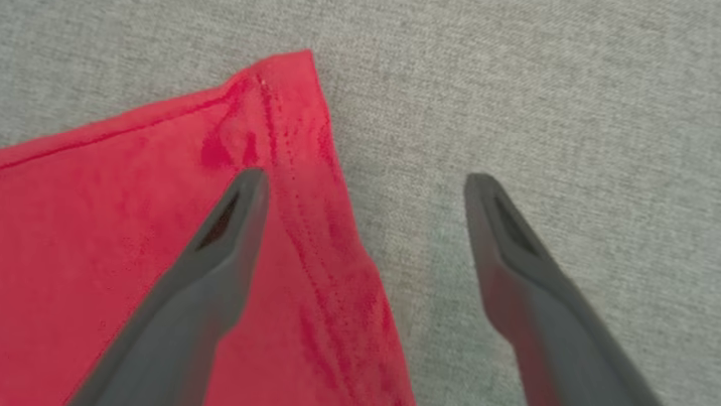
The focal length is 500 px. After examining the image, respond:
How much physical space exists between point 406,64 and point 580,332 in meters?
0.091

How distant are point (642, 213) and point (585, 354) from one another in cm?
9.0

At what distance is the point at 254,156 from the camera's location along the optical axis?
0.134 metres

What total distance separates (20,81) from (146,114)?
0.137 feet

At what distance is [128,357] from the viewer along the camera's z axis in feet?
0.211

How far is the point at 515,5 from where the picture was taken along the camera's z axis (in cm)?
14.1

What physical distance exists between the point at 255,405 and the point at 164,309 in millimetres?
81

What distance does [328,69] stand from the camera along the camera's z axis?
14.1 cm

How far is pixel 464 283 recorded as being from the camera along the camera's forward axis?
0.145 m

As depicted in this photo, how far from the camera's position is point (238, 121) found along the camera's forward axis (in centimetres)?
13.4

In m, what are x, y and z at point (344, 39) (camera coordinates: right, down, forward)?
(-0.004, -0.048, 0.140)

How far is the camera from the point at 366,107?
0.141m

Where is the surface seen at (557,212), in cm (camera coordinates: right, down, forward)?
(5.6, 0.2, 14.4)

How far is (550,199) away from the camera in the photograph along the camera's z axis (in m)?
0.143

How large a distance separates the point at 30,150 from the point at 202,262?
9.5cm

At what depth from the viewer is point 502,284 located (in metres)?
0.085

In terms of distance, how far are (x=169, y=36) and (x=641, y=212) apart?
0.479 ft

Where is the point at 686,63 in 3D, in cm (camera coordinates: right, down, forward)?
(9.6, -4.1, 14.3)
